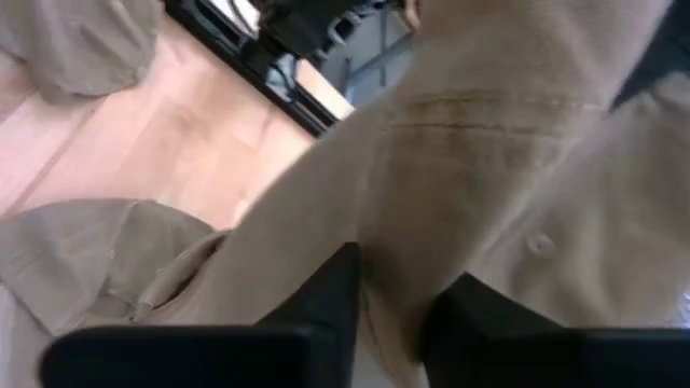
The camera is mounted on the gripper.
Operator: Determine the lateral and vertical displacement of the end effector required to align it with the cloth at x=485, y=177 in the gripper's own frame. I need it in centimeters. No need to be exact.
Robot: right 2 / up 3
